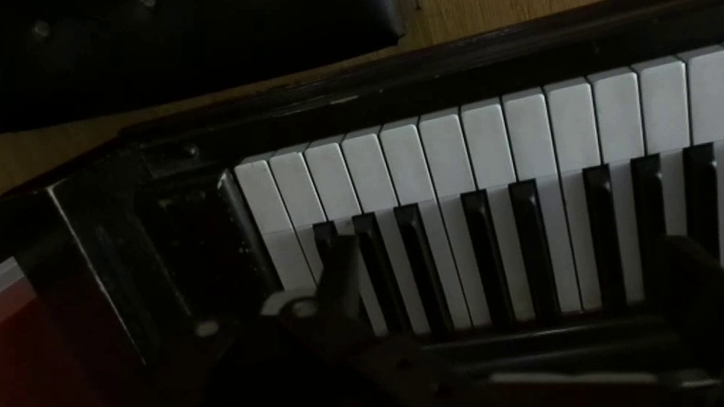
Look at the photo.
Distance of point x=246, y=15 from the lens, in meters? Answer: 0.572 meters
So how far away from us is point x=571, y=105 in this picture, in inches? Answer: 11.2 inches
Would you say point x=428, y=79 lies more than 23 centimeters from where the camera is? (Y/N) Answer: Y
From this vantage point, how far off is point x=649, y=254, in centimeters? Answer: 30.6 centimeters
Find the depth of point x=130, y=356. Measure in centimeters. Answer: 33.6 centimeters
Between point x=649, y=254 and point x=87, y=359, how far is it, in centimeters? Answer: 33.8 centimeters
